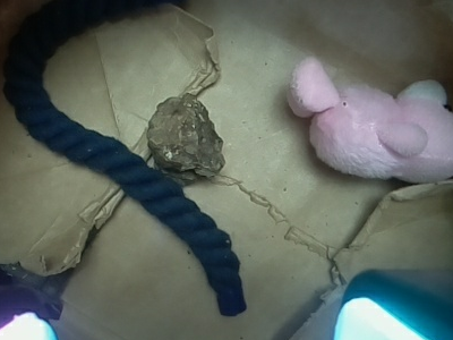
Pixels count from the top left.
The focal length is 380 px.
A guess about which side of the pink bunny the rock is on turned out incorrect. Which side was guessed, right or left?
right
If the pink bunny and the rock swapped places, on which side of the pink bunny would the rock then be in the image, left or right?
right
